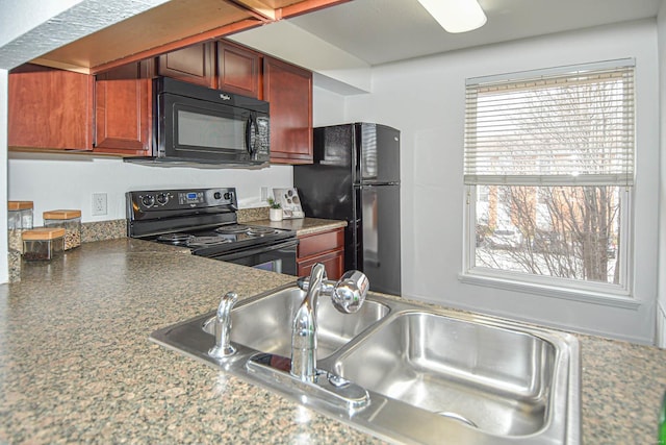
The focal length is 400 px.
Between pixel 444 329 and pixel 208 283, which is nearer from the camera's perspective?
pixel 444 329

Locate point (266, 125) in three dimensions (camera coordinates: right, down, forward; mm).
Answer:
(-427, -625, 2576)

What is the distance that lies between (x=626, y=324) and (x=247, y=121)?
295 centimetres

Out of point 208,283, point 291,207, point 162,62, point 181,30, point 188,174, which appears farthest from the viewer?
point 291,207

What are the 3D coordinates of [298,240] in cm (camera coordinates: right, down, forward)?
(-23, 12, 262)

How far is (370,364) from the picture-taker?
92cm

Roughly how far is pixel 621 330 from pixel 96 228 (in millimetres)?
3464

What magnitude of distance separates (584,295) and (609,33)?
1859 millimetres

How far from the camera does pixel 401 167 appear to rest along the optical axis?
12.1 feet

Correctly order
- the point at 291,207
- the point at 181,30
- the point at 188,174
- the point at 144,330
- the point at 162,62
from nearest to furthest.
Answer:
1. the point at 144,330
2. the point at 181,30
3. the point at 162,62
4. the point at 188,174
5. the point at 291,207

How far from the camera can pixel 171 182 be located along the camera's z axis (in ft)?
8.23

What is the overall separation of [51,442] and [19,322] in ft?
1.79

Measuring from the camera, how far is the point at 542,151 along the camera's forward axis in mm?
3037

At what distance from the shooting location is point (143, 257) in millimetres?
1667

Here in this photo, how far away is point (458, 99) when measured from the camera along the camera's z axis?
3367mm

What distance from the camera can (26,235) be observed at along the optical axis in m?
1.47

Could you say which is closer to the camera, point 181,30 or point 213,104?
point 181,30

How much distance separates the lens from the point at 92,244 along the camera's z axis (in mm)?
2002

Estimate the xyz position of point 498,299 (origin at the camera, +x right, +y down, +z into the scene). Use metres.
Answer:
(1.37, 0.64, 3.30)

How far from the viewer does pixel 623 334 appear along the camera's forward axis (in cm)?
284

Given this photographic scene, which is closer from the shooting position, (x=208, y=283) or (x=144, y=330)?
(x=144, y=330)

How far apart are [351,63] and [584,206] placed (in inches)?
85.6

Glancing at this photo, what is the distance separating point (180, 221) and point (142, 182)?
318mm
